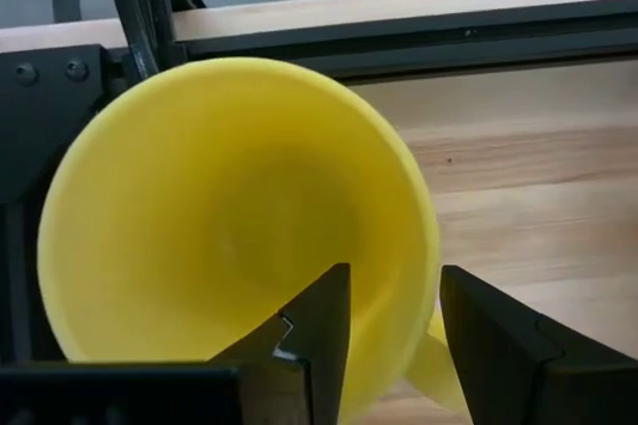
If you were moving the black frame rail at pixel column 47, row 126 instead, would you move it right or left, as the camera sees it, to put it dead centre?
right
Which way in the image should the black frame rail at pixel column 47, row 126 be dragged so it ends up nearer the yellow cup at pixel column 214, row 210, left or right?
right
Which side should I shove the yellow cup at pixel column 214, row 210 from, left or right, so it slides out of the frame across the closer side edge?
right
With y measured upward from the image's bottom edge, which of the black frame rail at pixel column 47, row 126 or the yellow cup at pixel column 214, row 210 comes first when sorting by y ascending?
the yellow cup
